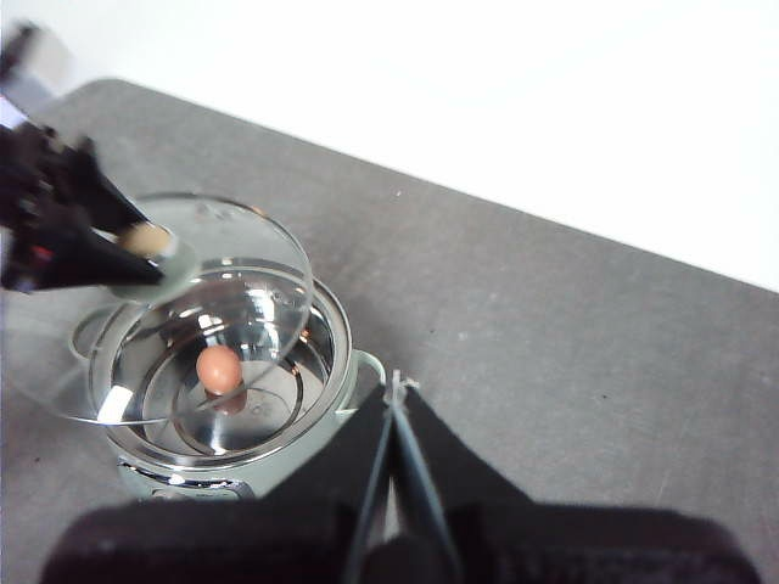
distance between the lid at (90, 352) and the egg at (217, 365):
11.0 cm
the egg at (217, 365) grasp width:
4.2 cm
